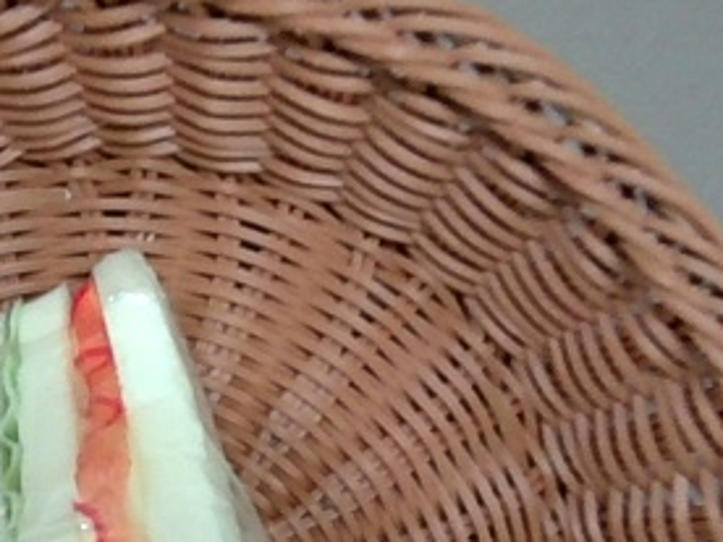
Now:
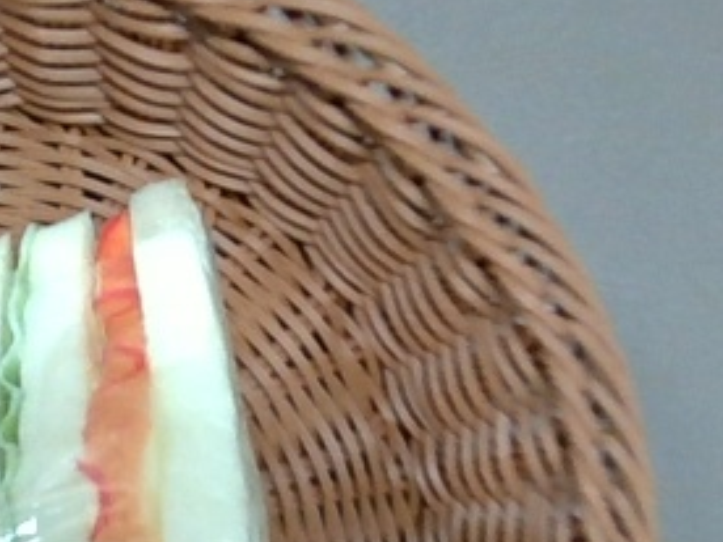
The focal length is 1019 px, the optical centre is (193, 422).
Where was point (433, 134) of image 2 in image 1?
[624, 191]
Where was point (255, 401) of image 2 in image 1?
[415, 457]
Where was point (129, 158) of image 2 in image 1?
[286, 206]
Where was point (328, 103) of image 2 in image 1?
[518, 158]
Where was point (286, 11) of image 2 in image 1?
[478, 65]
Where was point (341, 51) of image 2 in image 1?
[533, 105]
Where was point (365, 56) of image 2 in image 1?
[559, 111]
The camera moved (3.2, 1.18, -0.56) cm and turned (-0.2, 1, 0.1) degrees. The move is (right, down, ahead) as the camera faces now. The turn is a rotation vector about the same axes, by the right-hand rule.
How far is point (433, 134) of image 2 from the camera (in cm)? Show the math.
In image 1: (624, 191)
Lens distortion: small
Without the rotation = (624, 191) rotated by (0.2, -1, -0.1) degrees = (603, 188)
Shift in x = 603 - 433 = 170 px
Pixels from centre = 603 - 193 = 410 px
Depth = (focal length * move right - pixels from centre * move ahead) / shift = (1019 * 3.2 - 410 * (-0.56)) / 170 = (3260.8 - (-229.6)) / 170 = 3490.4 / 170 = 20.5 cm
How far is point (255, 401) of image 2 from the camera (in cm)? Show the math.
In image 1: (415, 457)
Lens distortion: small
Without the rotation = (415, 457) rotated by (0.2, -1, -0.1) degrees = (396, 453)
Shift in x = 396 - 255 = 141 px
Pixels from centre = 396 - 193 = 203 px
Depth = (focal length * move right - pixels from centre * move ahead) / shift = (1019 * 3.2 - 203 * (-0.56)) / 141 = (3260.8 - (-113.68)) / 141 = 3374.48 / 141 = 23.9 cm
